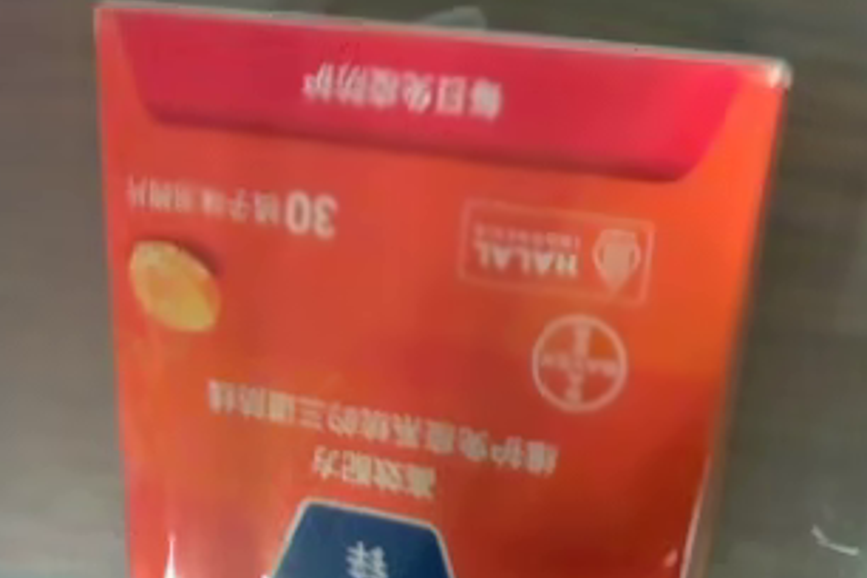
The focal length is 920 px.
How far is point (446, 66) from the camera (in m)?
0.086
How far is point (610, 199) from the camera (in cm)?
8.6
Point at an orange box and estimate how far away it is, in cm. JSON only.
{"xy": [434, 213], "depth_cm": 9.0}
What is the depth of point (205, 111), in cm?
9.3
